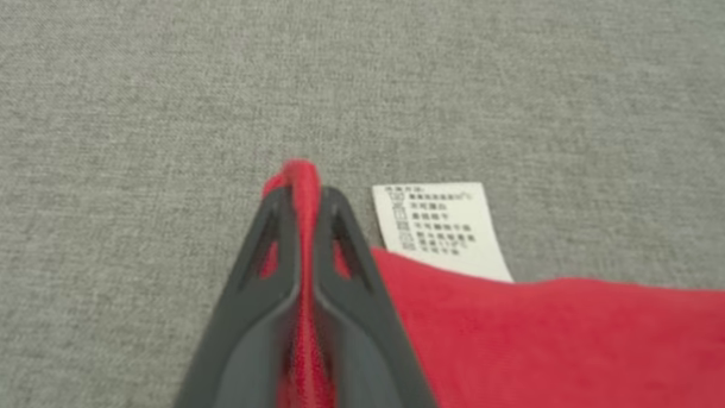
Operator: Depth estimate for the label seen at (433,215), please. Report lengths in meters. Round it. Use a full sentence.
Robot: In camera coordinates, the label seen at (433,215) has a depth of 0.13 m.
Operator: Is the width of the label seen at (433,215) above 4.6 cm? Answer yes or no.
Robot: No
